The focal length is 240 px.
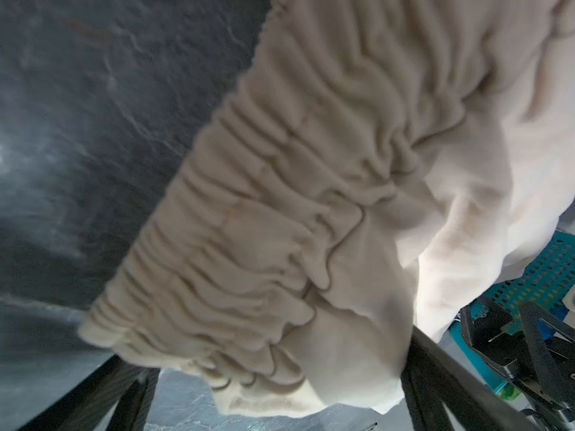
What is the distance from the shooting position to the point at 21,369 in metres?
0.074

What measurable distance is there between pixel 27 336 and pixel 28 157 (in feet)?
0.174

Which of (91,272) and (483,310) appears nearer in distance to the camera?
(91,272)

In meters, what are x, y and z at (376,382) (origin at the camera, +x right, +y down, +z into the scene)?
(0.028, 0.050, 0.080)

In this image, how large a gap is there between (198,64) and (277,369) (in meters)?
0.085

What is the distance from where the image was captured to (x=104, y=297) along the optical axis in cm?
7.1

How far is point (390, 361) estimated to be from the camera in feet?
0.263

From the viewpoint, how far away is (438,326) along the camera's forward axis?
0.722 feet

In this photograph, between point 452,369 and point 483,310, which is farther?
point 483,310

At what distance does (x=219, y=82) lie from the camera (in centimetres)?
6.3

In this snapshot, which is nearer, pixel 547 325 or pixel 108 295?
pixel 108 295

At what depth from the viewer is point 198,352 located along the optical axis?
0.243ft

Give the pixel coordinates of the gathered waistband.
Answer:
(270,224)

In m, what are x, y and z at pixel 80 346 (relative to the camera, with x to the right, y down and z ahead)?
(-0.070, 0.041, 0.081)

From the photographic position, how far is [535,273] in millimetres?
478

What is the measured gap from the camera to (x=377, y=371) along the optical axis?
79 millimetres

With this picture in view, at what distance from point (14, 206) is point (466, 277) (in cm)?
21.5
